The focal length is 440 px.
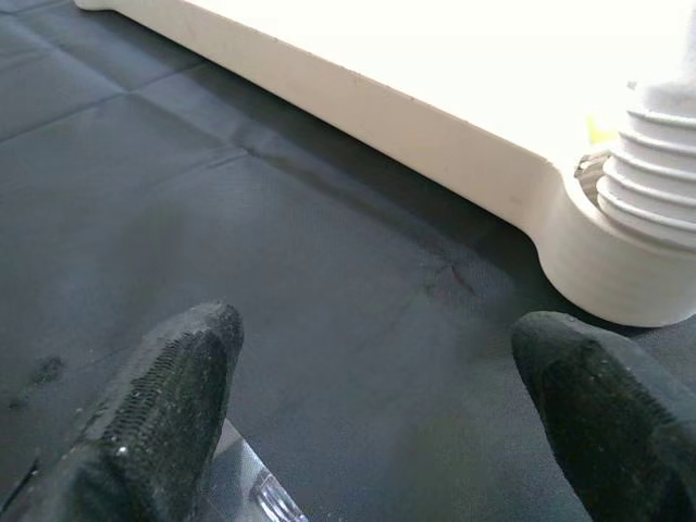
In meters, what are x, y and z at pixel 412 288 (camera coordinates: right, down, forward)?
(0.022, 0.010, 0.168)

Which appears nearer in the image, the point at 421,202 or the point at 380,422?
the point at 380,422

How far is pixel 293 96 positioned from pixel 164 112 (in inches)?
3.19

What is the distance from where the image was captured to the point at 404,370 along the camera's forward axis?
144 mm

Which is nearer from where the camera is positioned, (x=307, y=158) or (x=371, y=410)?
(x=371, y=410)

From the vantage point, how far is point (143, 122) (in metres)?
0.250

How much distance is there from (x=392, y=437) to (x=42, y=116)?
264 mm

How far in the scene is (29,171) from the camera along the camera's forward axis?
21.9cm

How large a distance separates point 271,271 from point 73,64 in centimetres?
24.5

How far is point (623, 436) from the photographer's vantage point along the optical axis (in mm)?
65

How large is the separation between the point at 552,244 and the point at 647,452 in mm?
100

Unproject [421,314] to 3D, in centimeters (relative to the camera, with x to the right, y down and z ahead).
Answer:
(2.4, 1.9, 16.0)

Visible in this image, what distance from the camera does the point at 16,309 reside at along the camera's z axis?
16.0 centimetres

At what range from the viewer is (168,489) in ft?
0.212

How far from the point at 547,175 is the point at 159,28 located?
0.976 ft

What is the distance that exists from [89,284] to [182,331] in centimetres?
11.3

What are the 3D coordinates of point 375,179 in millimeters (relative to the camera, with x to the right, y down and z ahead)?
(11, -39, 212)

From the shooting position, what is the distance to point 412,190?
207mm

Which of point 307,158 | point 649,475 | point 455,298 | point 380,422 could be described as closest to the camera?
point 649,475

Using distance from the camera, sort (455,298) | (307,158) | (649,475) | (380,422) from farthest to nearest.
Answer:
(307,158), (455,298), (380,422), (649,475)

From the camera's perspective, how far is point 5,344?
15.0cm

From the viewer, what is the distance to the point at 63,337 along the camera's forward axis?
0.152 m

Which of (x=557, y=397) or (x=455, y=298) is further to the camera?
(x=455, y=298)
